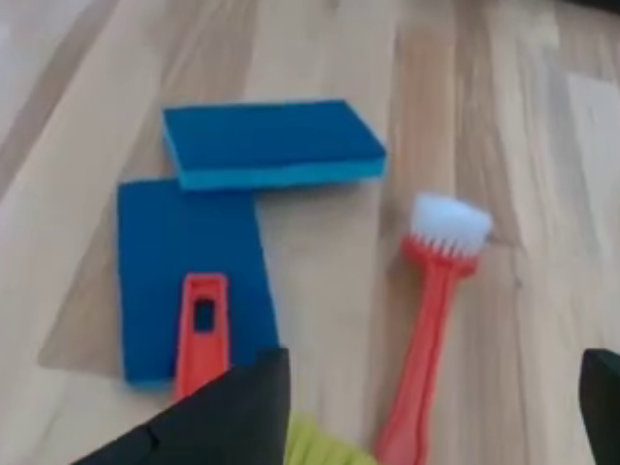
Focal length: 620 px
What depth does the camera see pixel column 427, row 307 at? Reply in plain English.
Pixel column 427, row 307 appears at a camera distance of 28.2 centimeters.
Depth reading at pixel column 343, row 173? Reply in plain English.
From where the picture was taken, pixel column 343, row 173 is about 32.7 centimeters away.
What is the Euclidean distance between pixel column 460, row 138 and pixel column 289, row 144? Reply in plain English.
Pixel column 289, row 144 lies at a distance from pixel column 460, row 138 of about 12.4 centimeters.
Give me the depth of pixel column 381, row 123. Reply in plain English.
Pixel column 381, row 123 lies at roughly 38.9 centimeters from the camera.
